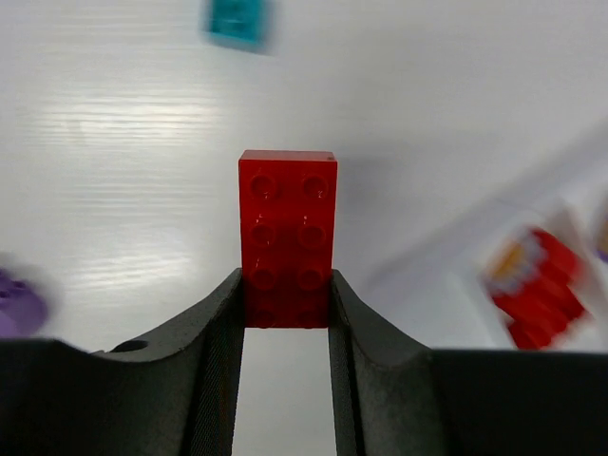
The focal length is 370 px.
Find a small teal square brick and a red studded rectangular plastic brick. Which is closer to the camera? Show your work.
Small teal square brick: pixel (237, 19), depth ~ 23.0 cm
Red studded rectangular plastic brick: pixel (286, 185), depth ~ 12.1 cm
Compare the depths: 12.1 < 23.0
Closer to the camera: red studded rectangular plastic brick
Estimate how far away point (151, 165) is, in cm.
24.5
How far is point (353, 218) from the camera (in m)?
0.273
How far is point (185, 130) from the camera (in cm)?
24.4
